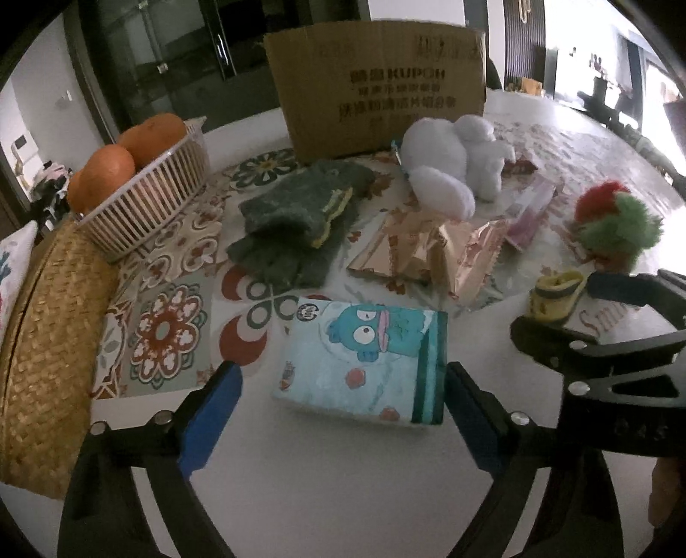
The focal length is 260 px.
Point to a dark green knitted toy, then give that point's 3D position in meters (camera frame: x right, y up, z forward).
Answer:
[295, 214], at (-0.027, 0.047, 0.154)

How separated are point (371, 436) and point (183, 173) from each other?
1.004ft

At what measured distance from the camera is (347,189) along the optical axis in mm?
186

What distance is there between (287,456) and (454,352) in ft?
0.327

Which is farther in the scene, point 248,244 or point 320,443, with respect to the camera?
point 248,244

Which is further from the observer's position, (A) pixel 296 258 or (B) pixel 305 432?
(A) pixel 296 258

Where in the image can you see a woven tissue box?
(48, 343)

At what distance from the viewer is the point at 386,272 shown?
0.152 meters

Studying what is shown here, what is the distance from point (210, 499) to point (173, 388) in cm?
7.4

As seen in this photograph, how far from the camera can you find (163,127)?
192 mm

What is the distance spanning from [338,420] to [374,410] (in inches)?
1.25

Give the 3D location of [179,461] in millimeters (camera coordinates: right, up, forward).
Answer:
(-43, -45, 50)

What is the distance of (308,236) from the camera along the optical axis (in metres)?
0.154

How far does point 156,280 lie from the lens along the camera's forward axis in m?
0.197

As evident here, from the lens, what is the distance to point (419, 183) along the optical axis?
0.165 metres

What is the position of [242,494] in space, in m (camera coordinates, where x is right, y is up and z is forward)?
(-0.049, -0.101, 0.096)

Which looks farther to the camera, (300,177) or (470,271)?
(300,177)

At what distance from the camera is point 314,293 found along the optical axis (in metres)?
0.161

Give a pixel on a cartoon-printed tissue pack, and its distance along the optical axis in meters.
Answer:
(364, 359), 0.104 meters

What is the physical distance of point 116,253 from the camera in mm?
220
